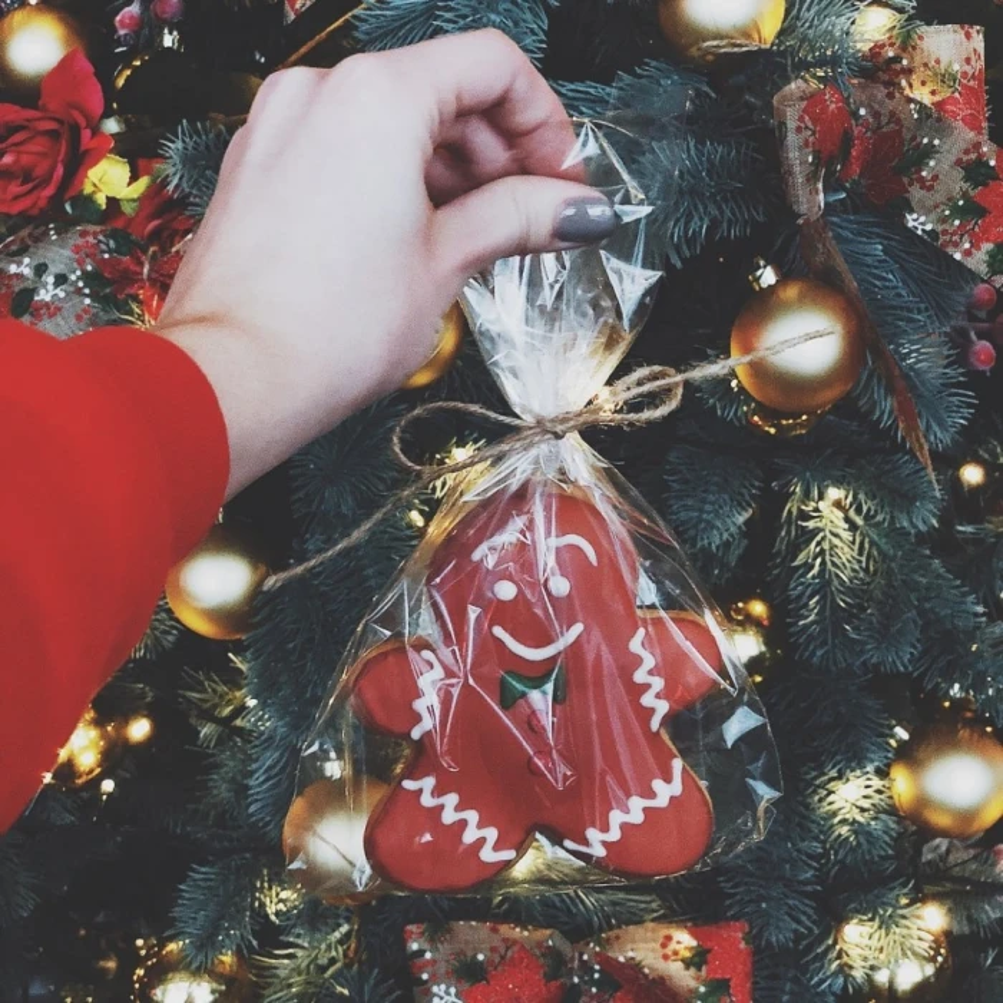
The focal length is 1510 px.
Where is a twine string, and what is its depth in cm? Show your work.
Pixel: (538, 432)
Edges: (262, 586), (830, 328)
Size in pixels = sqrt((830 - 262)^2 + (586 - 328)^2) = 624 px
Real size ≈ 20.7 cm
Depth = focal length * real size / size in pixels = 1510 * 20.7 / 624 = 50.1 cm
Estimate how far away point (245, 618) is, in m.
0.582
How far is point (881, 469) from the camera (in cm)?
57.9
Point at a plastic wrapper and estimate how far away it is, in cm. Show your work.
Pixel: (538, 638)
Edges: (497, 890), (618, 128)
Size in pixels = sqrt((618 - 497)^2 + (890 - 128)^2) = 772 px
Real size ≈ 25.4 cm
Depth = focal length * real size / size in pixels = 1510 * 25.4 / 772 = 49.7 cm
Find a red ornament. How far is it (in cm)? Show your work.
Pixel: (539, 705)
Edges: (507, 866), (568, 493)
Size in pixels = sqrt((568 - 507)^2 + (866 - 493)^2) = 378 px
Real size ≈ 12.3 cm
Depth = focal length * real size / size in pixels = 1510 * 12.3 / 378 = 49.1 cm
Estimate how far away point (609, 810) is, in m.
0.489
